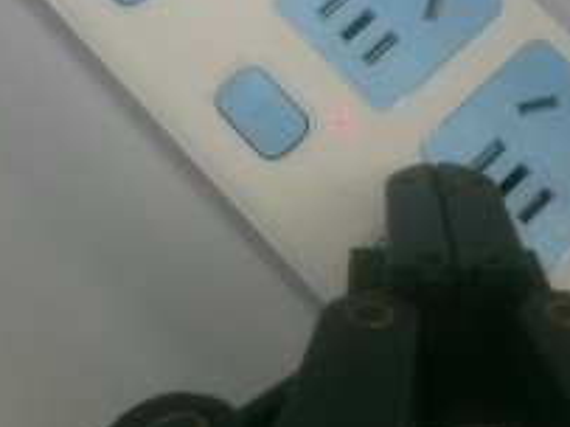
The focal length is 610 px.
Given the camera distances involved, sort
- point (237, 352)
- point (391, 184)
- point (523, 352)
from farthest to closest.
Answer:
point (237, 352), point (391, 184), point (523, 352)

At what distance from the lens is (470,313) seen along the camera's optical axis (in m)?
0.076

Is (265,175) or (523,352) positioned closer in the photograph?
(523,352)

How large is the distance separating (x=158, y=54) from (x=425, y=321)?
7.7 cm

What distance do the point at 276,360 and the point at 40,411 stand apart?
0.054m

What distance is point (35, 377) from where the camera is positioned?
15.0cm

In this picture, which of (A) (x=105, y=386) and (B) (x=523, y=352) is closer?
(B) (x=523, y=352)

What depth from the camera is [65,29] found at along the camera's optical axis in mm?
156

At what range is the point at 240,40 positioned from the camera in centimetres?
12.0

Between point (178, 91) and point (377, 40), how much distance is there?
0.040m

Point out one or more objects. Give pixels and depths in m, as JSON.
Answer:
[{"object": "white power strip", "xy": [209, 49], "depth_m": 0.121}, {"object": "blue push button", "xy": [262, 113], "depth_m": 0.119}, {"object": "small red light", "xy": [341, 122], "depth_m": 0.117}]

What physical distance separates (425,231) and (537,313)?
0.74 inches

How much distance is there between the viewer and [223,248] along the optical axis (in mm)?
147

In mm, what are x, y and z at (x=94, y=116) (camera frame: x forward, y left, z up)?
(153, 45, 23)

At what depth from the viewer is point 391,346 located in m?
0.066

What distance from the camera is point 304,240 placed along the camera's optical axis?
0.117m

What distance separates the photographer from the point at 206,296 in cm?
14.7

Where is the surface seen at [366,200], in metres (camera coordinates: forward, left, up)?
(0.115, -0.016, 0.002)
